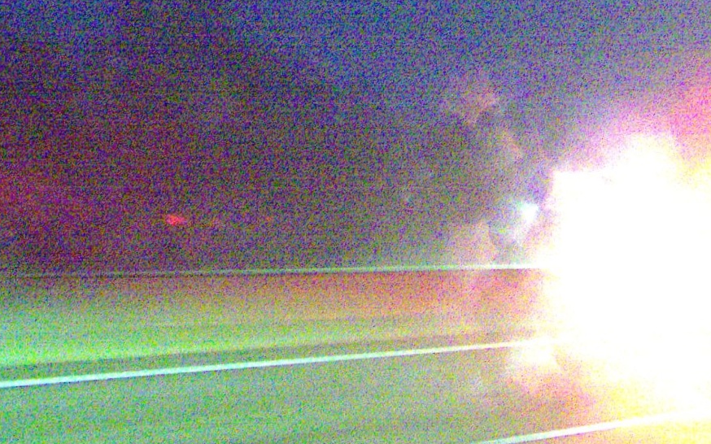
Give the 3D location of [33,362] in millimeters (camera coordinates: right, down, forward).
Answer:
(-3609, 1510, 9001)

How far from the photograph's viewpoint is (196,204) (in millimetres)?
40401

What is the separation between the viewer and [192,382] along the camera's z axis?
7.66 metres

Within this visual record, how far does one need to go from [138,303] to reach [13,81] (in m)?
30.7

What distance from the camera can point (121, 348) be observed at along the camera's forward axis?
31.3 ft

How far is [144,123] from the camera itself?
46555 mm

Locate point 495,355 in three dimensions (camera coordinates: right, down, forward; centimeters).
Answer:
(166, 153, 948)

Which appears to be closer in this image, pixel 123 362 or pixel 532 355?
pixel 123 362

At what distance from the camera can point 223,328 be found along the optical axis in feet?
33.7

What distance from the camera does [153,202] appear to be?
3991cm

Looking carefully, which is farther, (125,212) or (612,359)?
(125,212)

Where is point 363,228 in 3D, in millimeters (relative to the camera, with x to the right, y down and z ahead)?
(444, 409, 45782)

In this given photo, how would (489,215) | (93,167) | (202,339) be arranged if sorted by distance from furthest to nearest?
1. (489,215)
2. (93,167)
3. (202,339)

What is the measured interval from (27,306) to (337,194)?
115ft

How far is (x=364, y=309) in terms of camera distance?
11.5 m

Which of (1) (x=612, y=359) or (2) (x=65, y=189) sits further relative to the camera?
(2) (x=65, y=189)

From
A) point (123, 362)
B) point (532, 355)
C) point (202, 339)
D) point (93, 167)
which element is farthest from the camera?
point (93, 167)

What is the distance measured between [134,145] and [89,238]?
5767mm

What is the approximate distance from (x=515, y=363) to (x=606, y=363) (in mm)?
981

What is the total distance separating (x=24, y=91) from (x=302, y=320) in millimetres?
30747

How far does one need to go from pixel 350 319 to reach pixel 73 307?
372 cm

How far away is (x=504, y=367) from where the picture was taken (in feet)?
28.3

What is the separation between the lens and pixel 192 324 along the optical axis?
10126mm
